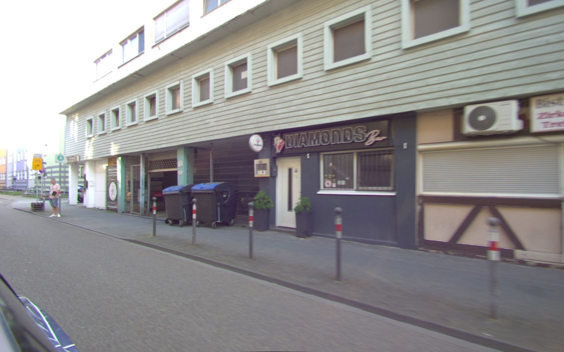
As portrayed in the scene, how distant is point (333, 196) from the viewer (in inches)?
296

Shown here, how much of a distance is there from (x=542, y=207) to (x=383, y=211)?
2705mm

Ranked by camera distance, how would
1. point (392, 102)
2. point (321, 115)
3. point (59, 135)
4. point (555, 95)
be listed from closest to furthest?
point (555, 95)
point (392, 102)
point (321, 115)
point (59, 135)

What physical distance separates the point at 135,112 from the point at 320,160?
10.1 meters

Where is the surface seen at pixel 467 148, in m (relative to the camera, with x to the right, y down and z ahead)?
(3.73, -0.50, 5.75)

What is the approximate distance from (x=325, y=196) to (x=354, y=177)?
92cm

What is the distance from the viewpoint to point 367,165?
22.9ft

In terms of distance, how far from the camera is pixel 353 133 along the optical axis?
711 centimetres

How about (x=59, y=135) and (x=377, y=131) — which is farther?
(x=59, y=135)

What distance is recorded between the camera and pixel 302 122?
7.78 m

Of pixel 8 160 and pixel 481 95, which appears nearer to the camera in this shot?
pixel 481 95

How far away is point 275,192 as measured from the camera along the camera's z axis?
8.93 m

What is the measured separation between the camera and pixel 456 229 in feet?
18.9

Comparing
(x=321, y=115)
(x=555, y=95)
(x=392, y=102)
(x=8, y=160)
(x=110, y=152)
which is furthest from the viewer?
(x=8, y=160)

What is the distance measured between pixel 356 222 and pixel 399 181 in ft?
4.67

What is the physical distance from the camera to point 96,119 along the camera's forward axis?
665 inches

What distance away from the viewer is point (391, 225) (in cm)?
656

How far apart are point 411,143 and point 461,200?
1.45 metres

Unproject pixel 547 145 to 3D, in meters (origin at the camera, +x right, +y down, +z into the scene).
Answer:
(4.64, -0.49, 5.04)

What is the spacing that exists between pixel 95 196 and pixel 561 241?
21295mm

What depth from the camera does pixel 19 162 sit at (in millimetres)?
43591

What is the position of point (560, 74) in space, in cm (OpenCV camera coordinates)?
(450, -156, 467)
